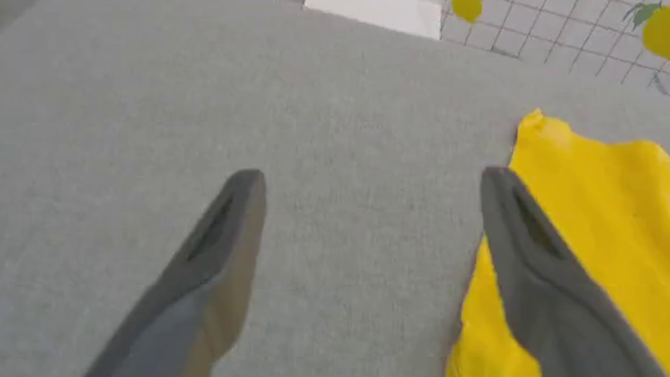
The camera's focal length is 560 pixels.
Prompt: In three-dimensional space, how far apart are the spot at (234, 20) and the spot at (547, 107)?
Response: about 239 millimetres

Prompt: Give me the depth of the spot at (214, 243).
Response: about 92 millimetres

Prompt: Note to self: check how much farther the spot at (455, 321) is from the camera than the spot at (180, 310).
Response: about 181 millimetres

Prompt: Please report the distance between the lens and the spot at (94, 326).
Response: about 238 millimetres

Prompt: closer to camera: the spot at (547, 107) or the spot at (417, 350)?
Response: the spot at (417, 350)

Prompt: Please tell me the depth of the spot at (234, 20) as seen from the camera.
Response: about 405 millimetres

Prompt: Taking depth into account, what's the distance between the spot at (180, 310) and the spot at (94, 326)?
Response: about 182 millimetres

